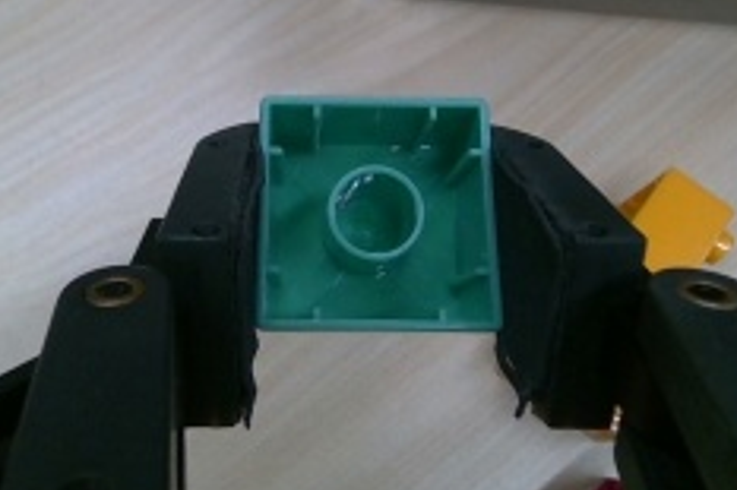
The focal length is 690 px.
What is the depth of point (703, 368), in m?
0.06
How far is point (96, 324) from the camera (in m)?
0.07
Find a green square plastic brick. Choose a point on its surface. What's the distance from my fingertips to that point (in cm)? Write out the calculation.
Where the fingertips would meet: at (368, 194), depth: about 11.4 cm
Green square plastic brick: at (377, 226), depth: about 10.1 cm
Forward = object depth - fingertip depth = 10.1 - 11.4 = -1.3 cm
Right of the fingertips: about 0.0 cm
Down from the fingertips: about 0.4 cm
Distance = sqrt(forward^2 + right^2 + down^2) = sqrt((-1.3)^2 + 0.0^2 + 0.4^2) = 1.4 cm
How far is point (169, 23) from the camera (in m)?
0.23
